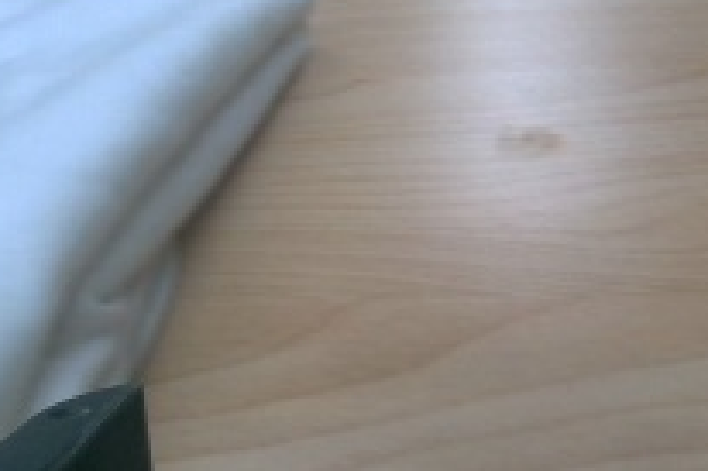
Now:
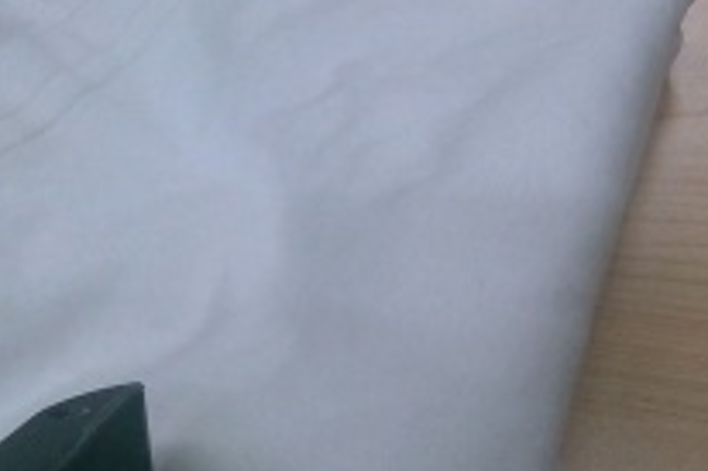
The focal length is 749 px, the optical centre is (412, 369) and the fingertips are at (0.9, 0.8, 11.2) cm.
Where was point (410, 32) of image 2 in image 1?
[54, 40]
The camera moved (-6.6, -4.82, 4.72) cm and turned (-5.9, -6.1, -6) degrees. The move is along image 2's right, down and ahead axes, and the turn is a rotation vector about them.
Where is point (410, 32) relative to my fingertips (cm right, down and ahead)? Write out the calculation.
Match in image 1: (54, 40)
Lens distortion: small
Corrected for the turn = (54, 40) rotated by (5.9, 6.1, 6) degrees = (171, -73)
Disparity in x = 171 − 410 = -239 px
Pixels from centre = 171 − 412 = -241 px
Depth = (focal length × move right − pixels from centre × move ahead) ÷ disparity = (749 × (-6.6) − (-241) × 4.72) ÷ (-239) = (-4943.4 − (-1137.52)) ÷ (-239) = -3805.88 ÷ (-239) = 15.9 cm
Right of the camera = (x − centre x) × depth ÷ focal length = (410 − 412) × 15.9 ÷ 749 = 0.0 cm
Down from the camera = (y − centre y) × depth ÷ focal length = (32 − 369) × 15.9 ÷ 749 = -7.2 cm
Offset = (right, down, depth) − fingertips = (0.0, -7.2, 15.9) − (0.9, 0.8, 11.2) = (-0.9, -8.0, 4.7) cm
Between the fingers? no
